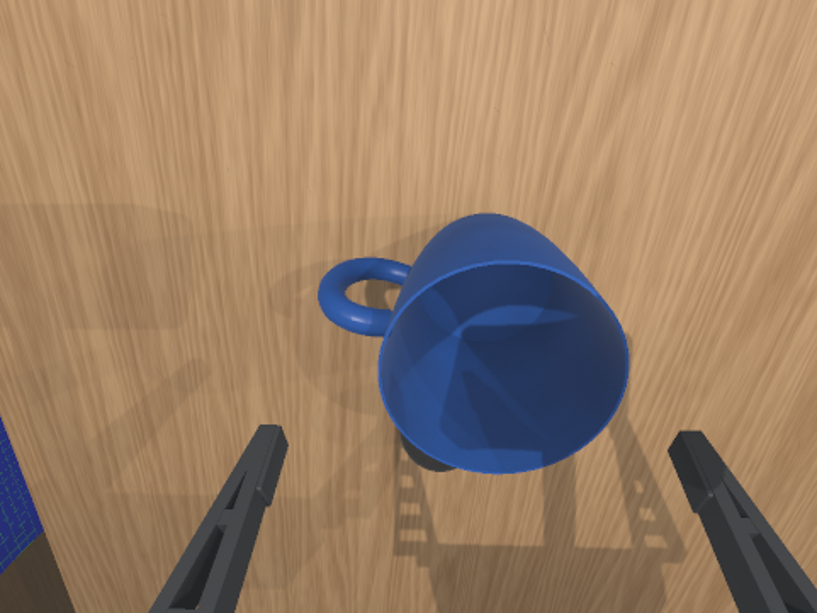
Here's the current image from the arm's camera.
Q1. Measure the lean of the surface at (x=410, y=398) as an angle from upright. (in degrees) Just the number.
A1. 1

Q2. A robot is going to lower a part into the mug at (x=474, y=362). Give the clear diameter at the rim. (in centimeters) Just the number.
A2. 7.6

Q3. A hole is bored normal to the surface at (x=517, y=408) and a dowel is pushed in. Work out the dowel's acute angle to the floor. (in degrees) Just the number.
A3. 2

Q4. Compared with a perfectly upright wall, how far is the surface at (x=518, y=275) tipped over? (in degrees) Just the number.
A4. 90

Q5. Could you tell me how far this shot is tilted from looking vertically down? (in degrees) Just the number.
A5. 24

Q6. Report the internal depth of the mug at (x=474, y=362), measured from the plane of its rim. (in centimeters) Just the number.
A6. 8.8

